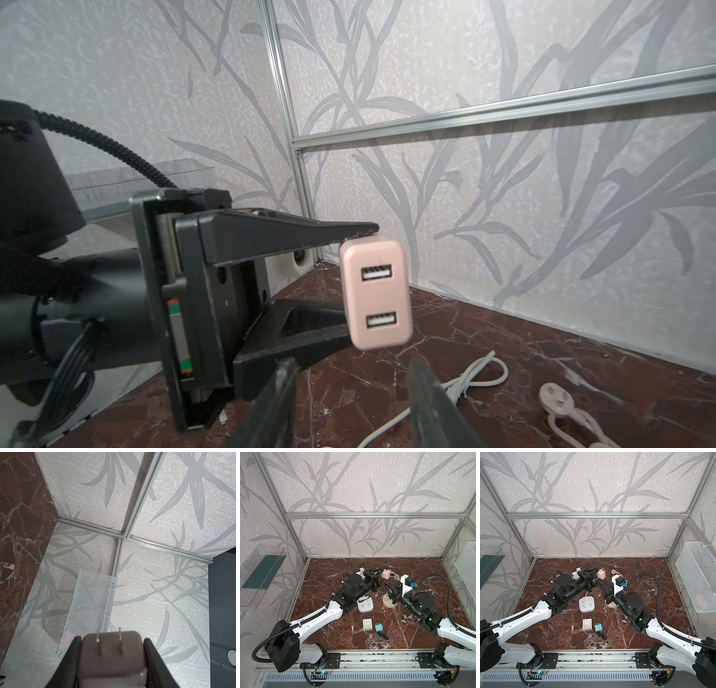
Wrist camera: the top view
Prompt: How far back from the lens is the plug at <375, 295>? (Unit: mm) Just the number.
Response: 100

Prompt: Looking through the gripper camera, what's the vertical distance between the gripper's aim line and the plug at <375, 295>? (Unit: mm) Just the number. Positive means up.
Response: 20

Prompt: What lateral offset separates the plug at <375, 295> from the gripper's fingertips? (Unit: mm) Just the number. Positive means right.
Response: 12

